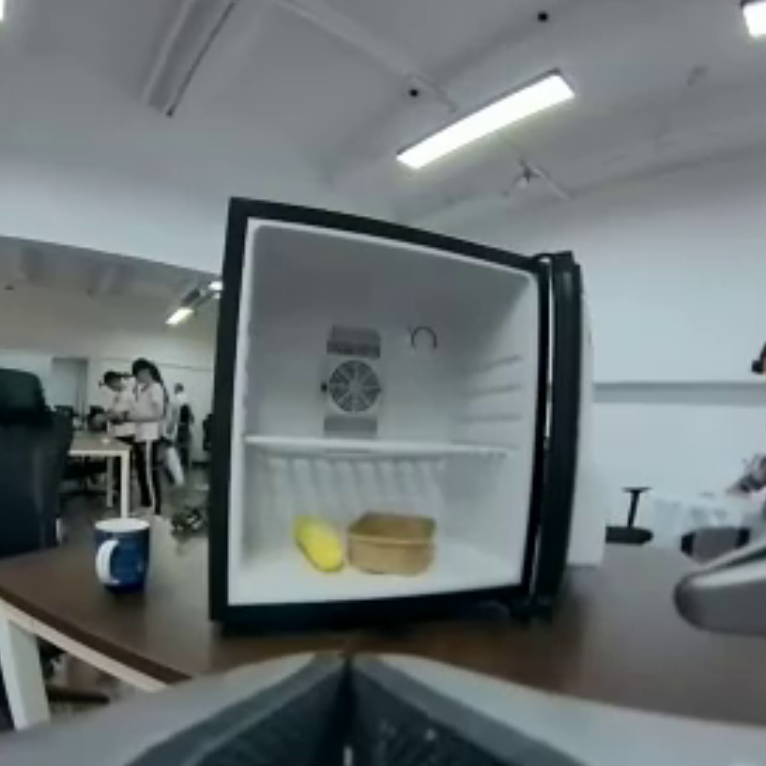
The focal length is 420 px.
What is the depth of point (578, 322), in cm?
49.5
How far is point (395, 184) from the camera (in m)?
3.60
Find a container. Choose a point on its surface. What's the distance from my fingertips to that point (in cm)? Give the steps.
Where the fingertips would meet: at (362, 640), depth ≈ 11.0 cm
Container: at (395, 547), depth ≈ 52.2 cm
Ahead = object depth - fingertip depth = 52.2 - 11.0 = 41.2 cm
Right of the fingertips ≈ 7.0 cm
Down from the fingertips ≈ 7.6 cm
Distance = √(ahead² + right² + down²) = √(41.2² + 7.0² + 7.6²) = 42.5 cm
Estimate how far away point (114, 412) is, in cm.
375.0
